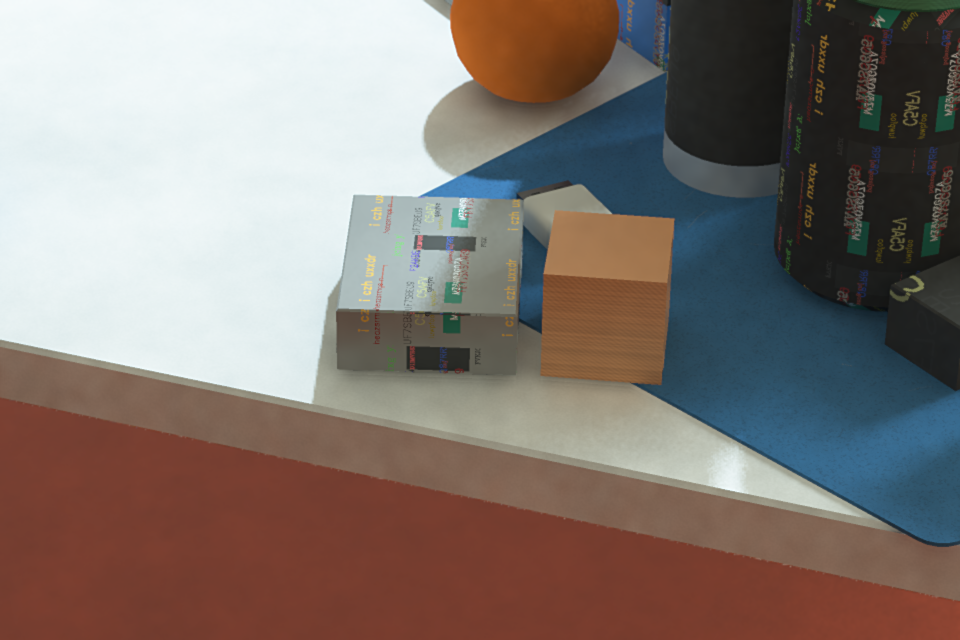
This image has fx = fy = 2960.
**Question:** Report the depth value at the cube located at (606,297). Use m. Just the number.
**Answer:** 1.100

**Question:** From where this photo was taken, how far away is the box located at (431,285)? Use m. Just the number.
**Answer:** 1.123

**Question:** Tell me how far into the scene the point at (850,155) sits, measured from the camera. Use m. Just the number.
**Answer:** 1.123

**Question:** Calculate the distance from the box located at (431,285) to the cube located at (606,297). Use m. Just the number.
**Answer:** 0.069

**Question:** Is the point at (277,228) nearer than 0.7 m to the camera or not?
**Answer:** No.

